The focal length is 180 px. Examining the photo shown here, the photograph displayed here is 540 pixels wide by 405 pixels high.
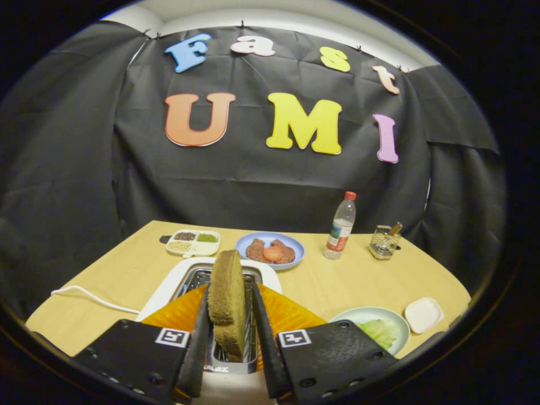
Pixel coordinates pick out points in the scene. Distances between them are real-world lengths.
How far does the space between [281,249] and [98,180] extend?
0.76m

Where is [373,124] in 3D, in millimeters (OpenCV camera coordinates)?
(589, -484, 777)

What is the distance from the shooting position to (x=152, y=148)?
2.065 ft

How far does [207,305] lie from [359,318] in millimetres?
316

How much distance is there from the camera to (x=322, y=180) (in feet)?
2.68

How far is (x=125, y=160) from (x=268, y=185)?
66.5 cm

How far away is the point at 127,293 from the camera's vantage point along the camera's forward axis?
238mm

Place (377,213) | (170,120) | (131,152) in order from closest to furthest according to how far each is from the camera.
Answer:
(131,152) < (170,120) < (377,213)

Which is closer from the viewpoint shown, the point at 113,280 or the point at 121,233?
the point at 113,280

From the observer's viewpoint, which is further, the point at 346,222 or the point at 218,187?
the point at 218,187

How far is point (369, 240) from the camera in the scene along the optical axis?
2.235 ft

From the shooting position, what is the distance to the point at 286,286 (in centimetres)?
38.1

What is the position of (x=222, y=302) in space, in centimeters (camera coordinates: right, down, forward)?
(-2.5, 6.7, 8.8)

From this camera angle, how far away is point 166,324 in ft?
0.21

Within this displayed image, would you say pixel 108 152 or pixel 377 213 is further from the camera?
pixel 377 213

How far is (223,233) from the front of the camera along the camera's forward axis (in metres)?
0.64

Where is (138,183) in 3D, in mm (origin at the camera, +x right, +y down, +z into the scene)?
(-580, -102, 648)

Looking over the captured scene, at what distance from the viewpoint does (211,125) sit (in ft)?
2.25

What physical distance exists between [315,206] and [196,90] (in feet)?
2.77

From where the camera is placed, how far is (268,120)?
0.72 metres

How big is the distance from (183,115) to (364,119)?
2.960ft

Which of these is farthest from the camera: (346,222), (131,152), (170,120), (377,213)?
(377,213)

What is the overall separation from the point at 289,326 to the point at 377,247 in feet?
1.97
